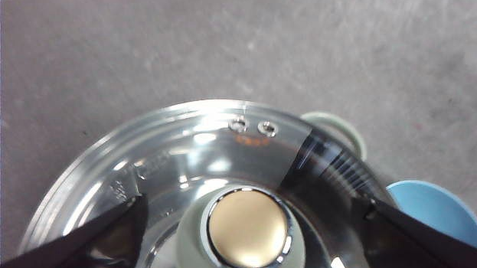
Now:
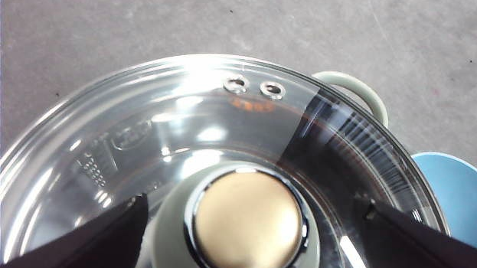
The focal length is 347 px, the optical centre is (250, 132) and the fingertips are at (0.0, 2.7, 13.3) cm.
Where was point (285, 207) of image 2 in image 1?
[276, 217]
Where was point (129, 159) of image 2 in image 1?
[150, 186]
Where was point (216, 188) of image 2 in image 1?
[225, 201]
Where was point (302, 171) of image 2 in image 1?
[298, 199]
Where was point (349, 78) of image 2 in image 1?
[334, 117]
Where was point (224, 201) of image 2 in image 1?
[230, 211]
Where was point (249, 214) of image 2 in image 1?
[248, 221]
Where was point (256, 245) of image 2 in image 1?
[253, 243]
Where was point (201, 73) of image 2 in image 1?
[210, 116]
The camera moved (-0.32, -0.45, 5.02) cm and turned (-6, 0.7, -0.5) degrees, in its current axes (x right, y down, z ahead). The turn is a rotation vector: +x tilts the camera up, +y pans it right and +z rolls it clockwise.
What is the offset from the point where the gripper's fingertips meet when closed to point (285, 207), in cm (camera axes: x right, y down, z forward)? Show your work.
Same point in image 1: (276, 217)
Lens distortion: small
With the camera's turn undone = (276, 217) rotated by (6, -0.7, 0.5) degrees = (271, 179)
Parallax in y = 179 - 207 = -28 px
Pixels from centre = 179 - 132 = 47 px
Depth = (focal length × move down - pixels from centre × move ahead) / parallax = (347 × (-0.45) - 47 × 5.02) / (-28) = (-156.15 - 235.94) / (-28) = -392.09 / (-28) = 14.0 cm
Right of the camera = (x - centre x) × depth / focal length = (285 - 250) × 14.0 / 347 = 1.4 cm
Down from the camera = (y - centre y) × depth / focal length = (207 - 132) × 14.0 / 347 = 3.0 cm
From the fingertips = (right, down, depth) - fingertips = (1.4, 3.0, 14.0) - (0.0, 2.7, 13.3) = (1.4, 0.3, 0.7) cm
Would closing now pinch that exact spot? maybe
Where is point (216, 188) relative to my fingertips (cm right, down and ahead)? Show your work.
Same point in image 1: (225, 201)
Lens distortion: small
With the camera's turn undone = (225, 201) rotated by (6, -0.7, 0.5) degrees = (221, 164)
Parallax in y = 164 - 188 = -24 px
Pixels from centre = 164 - 132 = 32 px
Depth = (focal length × move down - pixels from centre × move ahead) / parallax = (347 × (-0.45) - 32 × 5.02) / (-24) = (-156.15 - 160.64) / (-24) = -316.79 / (-24) = 13.2 cm
Right of the camera = (x - centre x) × depth / focal length = (216 - 250) × 13.2 / 347 = -1.3 cm
Down from the camera = (y - centre y) × depth / focal length = (188 - 132) × 13.2 / 347 = 2.1 cm
From the fingertips = (right, down, depth) - fingertips = (-1.3, 2.1, 13.2) - (0.0, 2.7, 13.3) = (-1.3, -0.6, -0.1) cm
Would closing now pinch that exact spot? yes
